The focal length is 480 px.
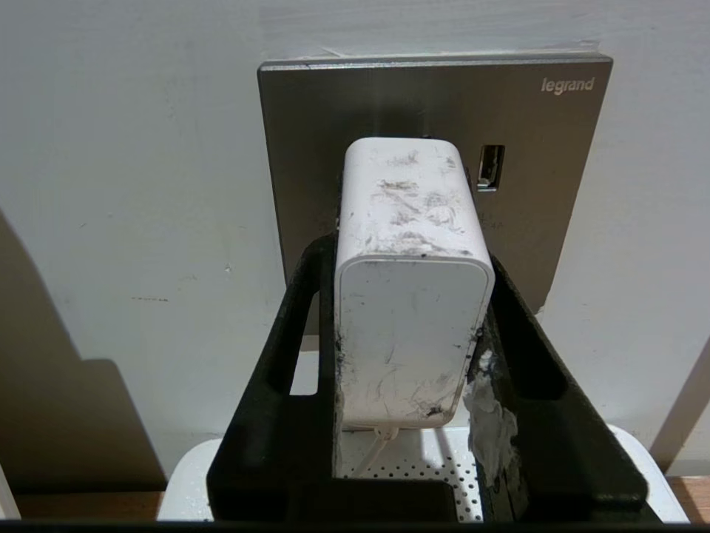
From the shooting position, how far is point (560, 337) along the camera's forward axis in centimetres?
17.9

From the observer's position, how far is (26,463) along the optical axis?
229mm

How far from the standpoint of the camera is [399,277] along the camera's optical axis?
0.297 feet

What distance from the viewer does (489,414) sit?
8.9cm

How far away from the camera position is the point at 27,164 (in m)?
0.140

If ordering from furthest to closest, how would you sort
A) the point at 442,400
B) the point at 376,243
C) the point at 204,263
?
1. the point at 204,263
2. the point at 442,400
3. the point at 376,243

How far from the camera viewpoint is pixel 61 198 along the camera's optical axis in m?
0.146

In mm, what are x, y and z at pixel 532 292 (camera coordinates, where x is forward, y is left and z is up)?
(159, -59, -9)

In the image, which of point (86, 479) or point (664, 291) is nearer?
point (664, 291)

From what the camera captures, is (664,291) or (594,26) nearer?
(594,26)

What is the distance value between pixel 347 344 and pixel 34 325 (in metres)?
0.141

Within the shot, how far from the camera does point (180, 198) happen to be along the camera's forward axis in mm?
146

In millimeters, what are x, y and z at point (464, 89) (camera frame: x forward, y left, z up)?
(118, -27, 44)

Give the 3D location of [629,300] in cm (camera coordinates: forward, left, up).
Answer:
(16.8, -9.7, -1.2)

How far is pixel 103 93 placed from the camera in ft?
0.418

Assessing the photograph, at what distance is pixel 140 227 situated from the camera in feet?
0.498

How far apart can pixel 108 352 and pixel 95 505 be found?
0.331 feet

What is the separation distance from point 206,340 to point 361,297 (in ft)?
0.350

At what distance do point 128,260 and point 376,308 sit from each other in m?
0.103

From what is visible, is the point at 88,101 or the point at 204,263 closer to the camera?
the point at 88,101

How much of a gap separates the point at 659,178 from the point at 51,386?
0.237 meters

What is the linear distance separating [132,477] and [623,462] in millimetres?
238

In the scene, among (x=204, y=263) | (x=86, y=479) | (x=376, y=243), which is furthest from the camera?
(x=86, y=479)
